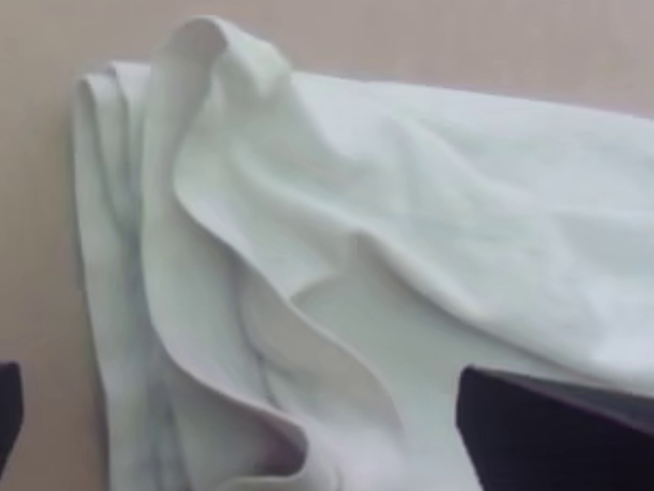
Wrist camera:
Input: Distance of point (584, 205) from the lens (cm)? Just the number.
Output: 26.8
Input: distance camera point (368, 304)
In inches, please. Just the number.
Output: 8.1
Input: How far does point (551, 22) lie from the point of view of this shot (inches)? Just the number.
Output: 11.9
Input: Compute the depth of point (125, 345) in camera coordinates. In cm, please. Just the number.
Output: 18.7
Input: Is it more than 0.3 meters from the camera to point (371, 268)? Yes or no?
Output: No
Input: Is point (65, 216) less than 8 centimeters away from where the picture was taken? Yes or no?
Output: No
